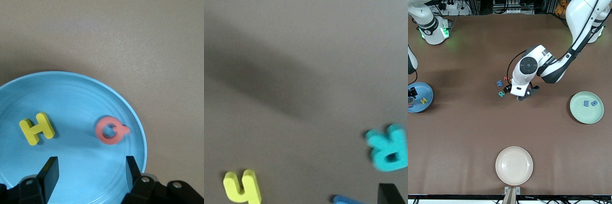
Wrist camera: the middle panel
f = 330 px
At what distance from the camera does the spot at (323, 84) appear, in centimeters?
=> Approximately 22.0 cm.
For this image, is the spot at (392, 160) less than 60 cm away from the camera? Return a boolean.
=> true
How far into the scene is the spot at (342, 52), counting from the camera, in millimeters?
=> I'd estimate 211 mm.
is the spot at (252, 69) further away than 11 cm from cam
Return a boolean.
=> true
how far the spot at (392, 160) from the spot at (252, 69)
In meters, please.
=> Approximately 0.122 m.
